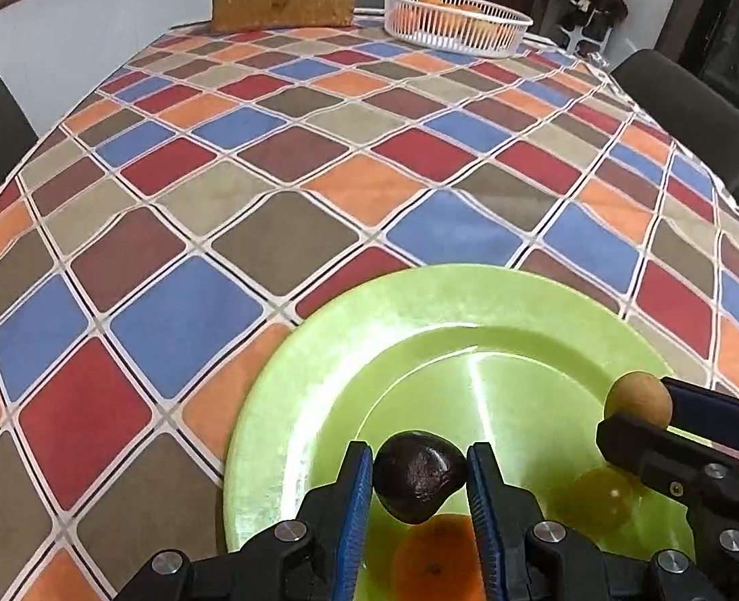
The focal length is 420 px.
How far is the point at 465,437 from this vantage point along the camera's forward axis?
0.538 ft

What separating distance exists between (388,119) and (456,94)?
12.0cm

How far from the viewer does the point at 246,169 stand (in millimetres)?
293

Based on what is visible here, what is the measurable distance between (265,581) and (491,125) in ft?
1.358

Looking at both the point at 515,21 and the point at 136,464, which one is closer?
the point at 136,464

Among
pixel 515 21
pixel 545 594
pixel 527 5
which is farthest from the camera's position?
pixel 527 5

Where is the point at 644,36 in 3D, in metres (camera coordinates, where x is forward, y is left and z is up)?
(1.263, -1.144, 1.229)

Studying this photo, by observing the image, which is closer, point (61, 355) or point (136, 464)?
point (136, 464)

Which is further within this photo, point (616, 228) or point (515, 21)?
point (515, 21)

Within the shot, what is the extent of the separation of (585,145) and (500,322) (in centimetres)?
31.4

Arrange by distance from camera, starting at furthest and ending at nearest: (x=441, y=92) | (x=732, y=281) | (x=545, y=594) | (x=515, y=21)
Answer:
(x=515, y=21) > (x=441, y=92) > (x=732, y=281) > (x=545, y=594)

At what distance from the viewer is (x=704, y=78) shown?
1.110 meters

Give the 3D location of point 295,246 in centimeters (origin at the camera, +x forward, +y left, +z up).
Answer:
(23.8, 4.3, 3.2)

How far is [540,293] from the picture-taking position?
20.2cm

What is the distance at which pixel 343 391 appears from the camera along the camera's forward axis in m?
0.166

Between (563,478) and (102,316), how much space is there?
9.79 inches

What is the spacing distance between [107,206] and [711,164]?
28.28 inches

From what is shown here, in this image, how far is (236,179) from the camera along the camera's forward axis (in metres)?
0.283

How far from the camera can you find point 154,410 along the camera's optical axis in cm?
16.7

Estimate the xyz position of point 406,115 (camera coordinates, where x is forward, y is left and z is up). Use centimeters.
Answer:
(36.8, -3.1, 17.7)

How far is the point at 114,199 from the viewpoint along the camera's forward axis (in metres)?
0.269

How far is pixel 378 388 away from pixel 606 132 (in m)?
0.460

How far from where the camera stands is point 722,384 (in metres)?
0.195
